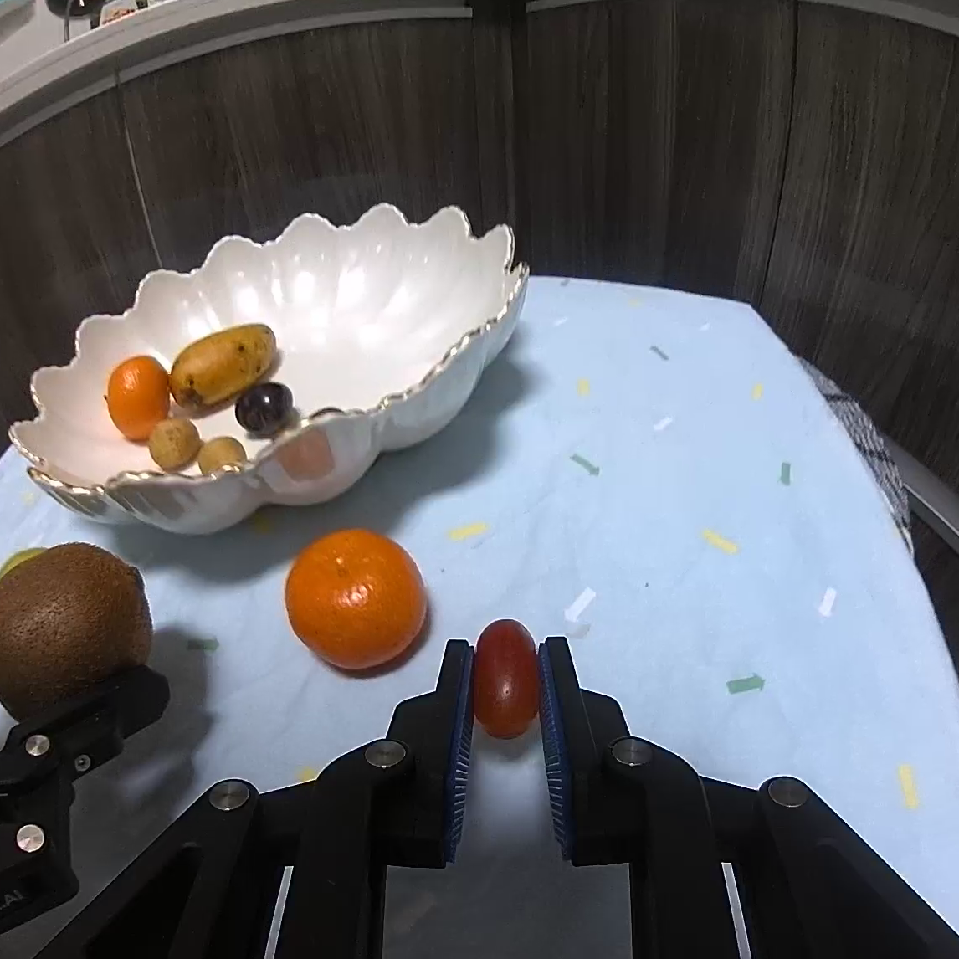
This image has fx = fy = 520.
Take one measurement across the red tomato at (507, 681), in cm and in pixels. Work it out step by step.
Actual span ≈ 2.9 cm
Edge pixels: (507, 618), (507, 740)
Span in the image = 740 - 618 = 122 px
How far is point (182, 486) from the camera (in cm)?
13.7
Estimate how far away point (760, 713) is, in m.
0.14
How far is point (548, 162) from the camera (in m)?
0.49
